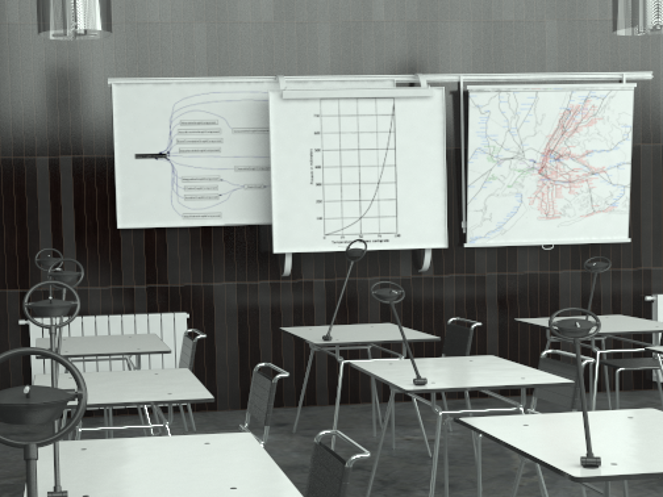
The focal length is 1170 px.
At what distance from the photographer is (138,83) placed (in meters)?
7.67

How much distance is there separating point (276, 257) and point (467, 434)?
71.5 inches

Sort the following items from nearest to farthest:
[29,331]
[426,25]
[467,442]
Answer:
1. [467,442]
2. [29,331]
3. [426,25]

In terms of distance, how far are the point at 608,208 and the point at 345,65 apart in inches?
82.7

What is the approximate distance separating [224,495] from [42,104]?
5149 millimetres

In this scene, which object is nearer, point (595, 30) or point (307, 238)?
point (307, 238)

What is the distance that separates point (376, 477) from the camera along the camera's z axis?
593 centimetres

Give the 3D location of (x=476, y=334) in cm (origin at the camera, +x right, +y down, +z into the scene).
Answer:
(101, 60, 831)

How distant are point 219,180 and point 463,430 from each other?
229cm

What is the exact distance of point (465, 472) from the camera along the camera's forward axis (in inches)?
238

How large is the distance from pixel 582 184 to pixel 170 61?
9.75 ft

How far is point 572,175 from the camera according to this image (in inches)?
327

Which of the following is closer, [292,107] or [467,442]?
[467,442]

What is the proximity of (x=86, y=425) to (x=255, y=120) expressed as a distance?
2.32 metres

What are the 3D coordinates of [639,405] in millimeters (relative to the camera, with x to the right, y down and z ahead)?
(2034, 1047, 7999)

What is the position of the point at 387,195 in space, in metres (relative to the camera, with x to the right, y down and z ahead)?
(0.37, -0.35, 7.88)

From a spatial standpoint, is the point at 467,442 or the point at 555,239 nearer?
the point at 467,442

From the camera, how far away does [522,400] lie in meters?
4.87

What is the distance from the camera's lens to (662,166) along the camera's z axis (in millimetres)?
8586

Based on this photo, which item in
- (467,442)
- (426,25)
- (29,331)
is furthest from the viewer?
(426,25)

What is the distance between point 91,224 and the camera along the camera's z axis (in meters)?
7.64

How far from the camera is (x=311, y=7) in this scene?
7.98 meters

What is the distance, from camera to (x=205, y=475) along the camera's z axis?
315cm
